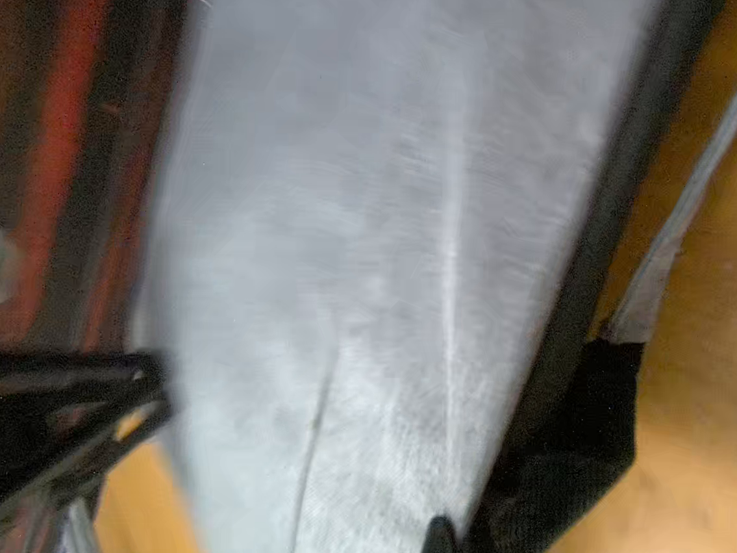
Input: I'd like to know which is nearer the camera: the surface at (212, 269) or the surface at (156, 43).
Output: The surface at (212, 269).
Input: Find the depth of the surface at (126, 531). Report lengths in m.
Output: Around 0.454 m.
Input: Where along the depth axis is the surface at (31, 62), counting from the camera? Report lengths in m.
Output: Around 0.460 m.
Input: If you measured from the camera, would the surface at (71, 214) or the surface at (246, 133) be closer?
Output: The surface at (246, 133).
